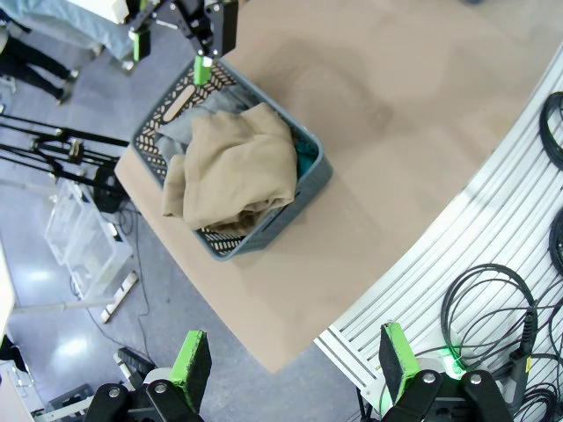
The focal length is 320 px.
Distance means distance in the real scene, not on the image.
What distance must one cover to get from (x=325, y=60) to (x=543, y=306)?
64.0 cm

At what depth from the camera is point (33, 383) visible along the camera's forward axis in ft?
6.295

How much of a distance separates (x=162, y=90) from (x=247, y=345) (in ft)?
5.839

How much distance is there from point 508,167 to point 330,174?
37.3cm

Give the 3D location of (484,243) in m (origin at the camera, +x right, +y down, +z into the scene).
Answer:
(0.379, 0.056, 0.508)

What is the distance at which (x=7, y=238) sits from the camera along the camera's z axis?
2168 millimetres

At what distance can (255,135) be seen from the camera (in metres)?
0.418

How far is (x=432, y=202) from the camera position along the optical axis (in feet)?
1.530

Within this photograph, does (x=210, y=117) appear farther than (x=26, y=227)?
No

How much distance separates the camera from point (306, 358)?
1.163 m

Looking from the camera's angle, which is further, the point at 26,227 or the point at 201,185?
the point at 26,227

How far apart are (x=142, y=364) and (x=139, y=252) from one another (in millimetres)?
570

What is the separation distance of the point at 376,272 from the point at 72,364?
7.159ft

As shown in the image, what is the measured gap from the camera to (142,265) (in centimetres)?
148.2

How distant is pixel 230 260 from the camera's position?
569 mm

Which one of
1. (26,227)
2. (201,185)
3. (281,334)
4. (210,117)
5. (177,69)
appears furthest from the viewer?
(26,227)

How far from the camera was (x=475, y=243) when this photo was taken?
51.2 centimetres

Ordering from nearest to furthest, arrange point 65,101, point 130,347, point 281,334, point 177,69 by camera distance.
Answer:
point 281,334 < point 130,347 < point 177,69 < point 65,101

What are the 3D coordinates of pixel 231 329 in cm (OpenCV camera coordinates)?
(-8.7, 20.7, 54.3)

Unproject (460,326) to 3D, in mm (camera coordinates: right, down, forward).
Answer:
(331, 208, 496)

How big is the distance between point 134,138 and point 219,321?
988 millimetres

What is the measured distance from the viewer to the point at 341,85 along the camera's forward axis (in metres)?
0.530

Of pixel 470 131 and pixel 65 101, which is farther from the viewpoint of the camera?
pixel 65 101
